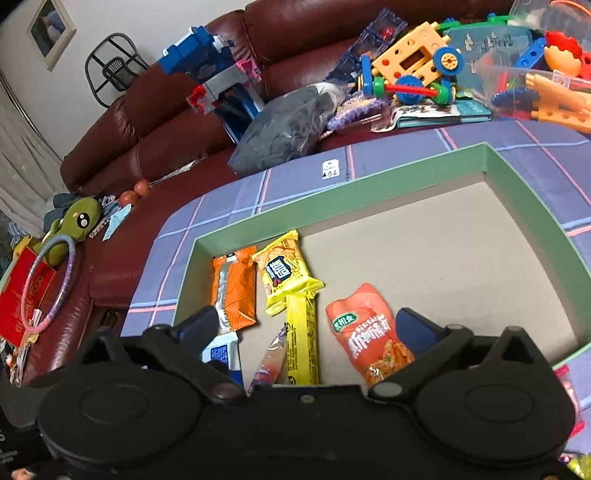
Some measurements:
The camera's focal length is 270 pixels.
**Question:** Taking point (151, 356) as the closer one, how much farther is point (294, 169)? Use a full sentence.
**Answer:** The depth of point (294, 169) exceeds that of point (151, 356) by 39.2cm.

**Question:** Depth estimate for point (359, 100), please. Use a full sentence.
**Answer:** Point (359, 100) sits 54.0cm from the camera.

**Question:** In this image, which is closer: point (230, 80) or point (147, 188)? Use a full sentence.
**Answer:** Comparing point (230, 80) and point (147, 188), the smaller distance from the camera belongs to point (230, 80).

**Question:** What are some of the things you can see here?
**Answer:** Snack packets, a box, toys, a sofa, a gripper

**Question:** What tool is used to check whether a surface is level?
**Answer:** A spirit level

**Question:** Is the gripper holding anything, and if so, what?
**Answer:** It doesn't appear to be holding anything.

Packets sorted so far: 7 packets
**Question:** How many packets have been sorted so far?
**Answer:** 7 packets

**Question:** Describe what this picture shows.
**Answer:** A black gripper is over a shallow green-edged box of snack packets on a checked cloth, with a dark red sofa covered in toys behind it.

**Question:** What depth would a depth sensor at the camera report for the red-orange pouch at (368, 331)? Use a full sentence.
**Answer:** The red-orange pouch at (368, 331) is at a depth of 21.5cm.

